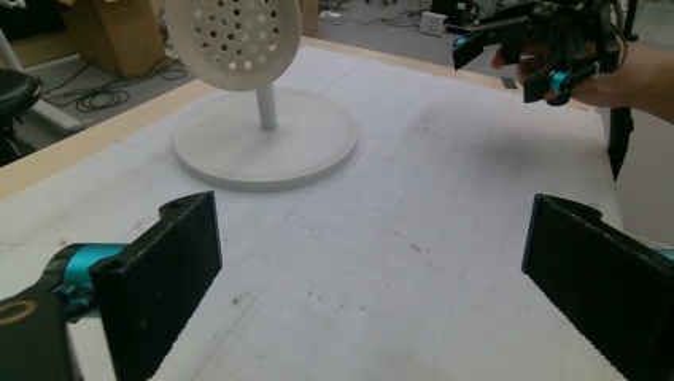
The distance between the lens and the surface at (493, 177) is 0.367 metres.
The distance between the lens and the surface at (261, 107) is 0.376 metres.
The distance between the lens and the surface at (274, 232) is 0.289 metres.
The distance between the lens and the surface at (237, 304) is 0.237 metres.
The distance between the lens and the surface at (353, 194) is 0.333 metres.
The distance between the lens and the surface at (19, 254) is 0.258 metres.
